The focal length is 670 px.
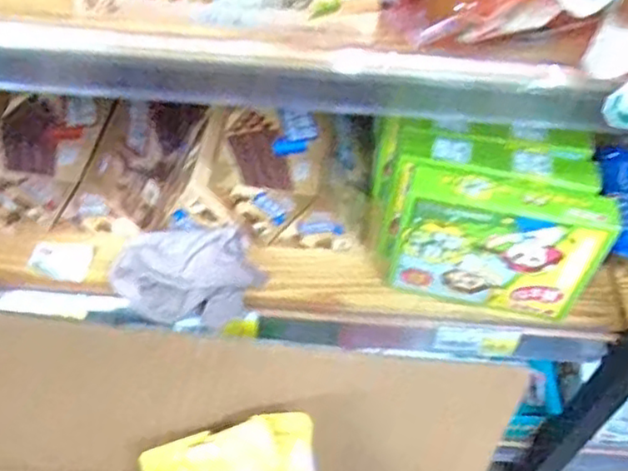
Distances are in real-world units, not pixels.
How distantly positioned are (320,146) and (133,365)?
14.74 inches

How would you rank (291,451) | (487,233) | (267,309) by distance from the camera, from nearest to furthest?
(291,451) < (487,233) < (267,309)

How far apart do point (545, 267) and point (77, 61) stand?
1.360 feet

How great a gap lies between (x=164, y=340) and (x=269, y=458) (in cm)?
7.7

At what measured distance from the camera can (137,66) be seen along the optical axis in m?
0.422

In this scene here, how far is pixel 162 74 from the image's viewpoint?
42.6cm

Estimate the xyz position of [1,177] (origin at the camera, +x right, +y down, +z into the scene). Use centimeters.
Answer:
(-28.9, -5.4, 61.8)

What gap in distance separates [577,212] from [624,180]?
16.5 cm

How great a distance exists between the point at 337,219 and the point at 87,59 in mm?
299

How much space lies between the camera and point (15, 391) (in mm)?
333

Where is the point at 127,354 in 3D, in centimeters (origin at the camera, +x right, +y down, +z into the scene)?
(-9.3, 5.9, 33.2)

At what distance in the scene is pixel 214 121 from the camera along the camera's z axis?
2.230 ft

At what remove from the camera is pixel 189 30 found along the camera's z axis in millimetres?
410

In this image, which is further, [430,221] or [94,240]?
[94,240]

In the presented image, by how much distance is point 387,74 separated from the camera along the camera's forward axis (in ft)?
1.399

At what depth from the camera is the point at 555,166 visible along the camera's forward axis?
0.584 m

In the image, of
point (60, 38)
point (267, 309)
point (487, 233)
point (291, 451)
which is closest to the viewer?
point (291, 451)

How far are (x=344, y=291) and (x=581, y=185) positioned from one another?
0.240 meters

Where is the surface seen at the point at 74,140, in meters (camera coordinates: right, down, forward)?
(-0.233, -0.093, 0.649)

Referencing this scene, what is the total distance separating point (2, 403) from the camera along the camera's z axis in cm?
33.5

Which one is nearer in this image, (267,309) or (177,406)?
(177,406)

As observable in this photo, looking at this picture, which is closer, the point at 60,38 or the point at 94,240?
the point at 60,38

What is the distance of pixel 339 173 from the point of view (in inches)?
26.18
